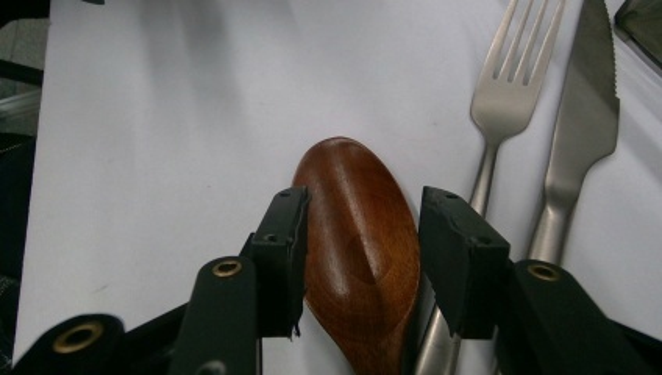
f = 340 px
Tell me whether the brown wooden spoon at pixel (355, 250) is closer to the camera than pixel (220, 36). Yes.
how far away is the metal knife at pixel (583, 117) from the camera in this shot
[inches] 5.0 in.
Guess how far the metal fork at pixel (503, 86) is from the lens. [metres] About 0.138 m from the camera.
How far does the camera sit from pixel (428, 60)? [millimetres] It's 150 mm away.
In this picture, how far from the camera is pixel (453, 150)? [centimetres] About 12.9 cm from the camera.
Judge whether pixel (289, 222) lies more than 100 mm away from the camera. No.
